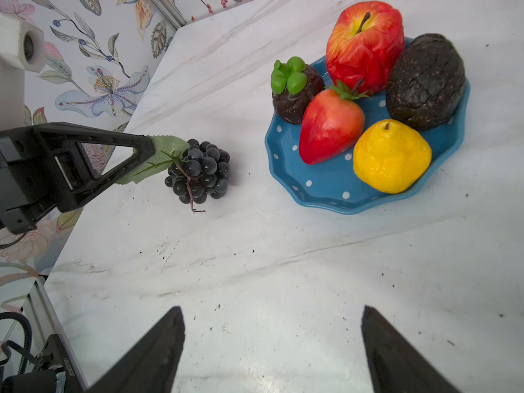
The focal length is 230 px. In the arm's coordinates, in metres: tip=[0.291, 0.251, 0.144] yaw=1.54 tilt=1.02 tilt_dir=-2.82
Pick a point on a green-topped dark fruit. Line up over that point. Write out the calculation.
Green-topped dark fruit: pixel (296, 81)
Where the gripper would land: (347, 321)
Offset right in the image ≈ -0.006 m
Offset up in the image ≈ 0.206 m
Image right, in the arm's axes = (cos(yaw), sin(yaw)) = (cos(1.54), sin(1.54)) = (0.031, 1.000)
Image up, in the arm's axes = (-sin(yaw), cos(yaw)) = (-1.000, 0.031)
Move = offset right × image right + offset up × image up = -0.006 × (0.031, 1.000) + 0.206 × (-1.000, 0.031) = (-0.206, 0.000) m
Target = tip + move = (0.291, 0.251) + (-0.206, 0.000) = (0.085, 0.251) m
Length of the move = √((-0.206)² + 0.000²) = 0.206 m
Lined up before moving (within 0.02 m)? 0.206 ≥ 0.02, so no
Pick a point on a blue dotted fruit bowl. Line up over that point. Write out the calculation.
Blue dotted fruit bowl: pixel (325, 185)
Where the gripper would land: (347, 321)
Offset right in the image ≈ -0.004 m
Offset up in the image ≈ 0.121 m
Image right, in the arm's axes = (cos(yaw), sin(yaw)) = (cos(1.54), sin(1.54)) = (0.031, 1.000)
Image up, in the arm's axes = (-sin(yaw), cos(yaw)) = (-1.000, 0.031)
Move = offset right × image right + offset up × image up = -0.004 × (0.031, 1.000) + 0.121 × (-1.000, 0.031) = (-0.121, 0.000) m
Target = tip + move = (0.291, 0.251) + (-0.121, 0.000) = (0.170, 0.251) m
Length of the move = √((-0.121)² + 0.000²) = 0.121 m
Lined up before moving (within 0.02 m)? 0.121 ≥ 0.02, so no
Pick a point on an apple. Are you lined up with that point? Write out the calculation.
Apple: pixel (366, 43)
Where the gripper would land: (347, 321)
Offset right in the image ≈ 0.063 m
Offset up in the image ≈ 0.203 m
Image right, in the arm's axes = (cos(yaw), sin(yaw)) = (cos(1.54), sin(1.54)) = (0.031, 1.000)
Image up, in the arm's axes = (-sin(yaw), cos(yaw)) = (-1.000, 0.031)
Move = offset right × image right + offset up × image up = 0.063 × (0.031, 1.000) + 0.203 × (-1.000, 0.031) = (-0.201, 0.069) m
Target = tip + move = (0.291, 0.251) + (-0.201, 0.069) = (0.090, 0.320) m
Length of the move = √((-0.201)² + 0.069²) = 0.213 m
Lined up (within 0.02 m)? 0.213 ≥ 0.02, so no
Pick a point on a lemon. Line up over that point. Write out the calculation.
Lemon: pixel (391, 149)
Where the gripper would land: (347, 321)
Offset right in the image ≈ 0.062 m
Offset up in the image ≈ 0.108 m
Image right, in the arm's axes = (cos(yaw), sin(yaw)) = (cos(1.54), sin(1.54)) = (0.031, 1.000)
Image up, in the arm's axes = (-sin(yaw), cos(yaw)) = (-1.000, 0.031)
Move = offset right × image right + offset up × image up = 0.062 × (0.031, 1.000) + 0.108 × (-1.000, 0.031) = (-0.106, 0.065) m
Target = tip + move = (0.291, 0.251) + (-0.106, 0.065) = (0.185, 0.316) m
Length of the move = √((-0.106)² + 0.065²) = 0.124 m
Lined up before moving (within 0.02 m)? 0.124 ≥ 0.02, so no
